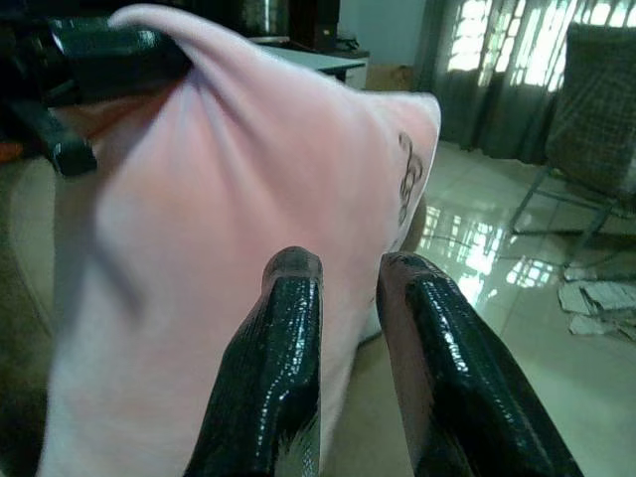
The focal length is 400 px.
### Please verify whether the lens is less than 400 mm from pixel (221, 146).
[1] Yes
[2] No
[1] Yes

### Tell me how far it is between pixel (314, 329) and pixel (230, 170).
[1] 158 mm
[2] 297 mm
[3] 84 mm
[1] 158 mm

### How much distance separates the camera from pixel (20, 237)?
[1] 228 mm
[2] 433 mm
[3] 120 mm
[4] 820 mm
[2] 433 mm

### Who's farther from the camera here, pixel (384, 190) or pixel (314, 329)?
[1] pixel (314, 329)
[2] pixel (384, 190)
[2] pixel (384, 190)

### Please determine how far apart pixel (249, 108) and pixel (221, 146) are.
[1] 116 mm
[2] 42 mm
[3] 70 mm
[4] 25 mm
[4] 25 mm

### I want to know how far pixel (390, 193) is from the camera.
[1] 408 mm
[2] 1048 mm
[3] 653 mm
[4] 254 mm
[4] 254 mm

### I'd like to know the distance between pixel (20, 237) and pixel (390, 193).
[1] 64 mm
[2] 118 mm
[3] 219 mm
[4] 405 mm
[4] 405 mm

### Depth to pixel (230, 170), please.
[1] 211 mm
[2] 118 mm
[1] 211 mm

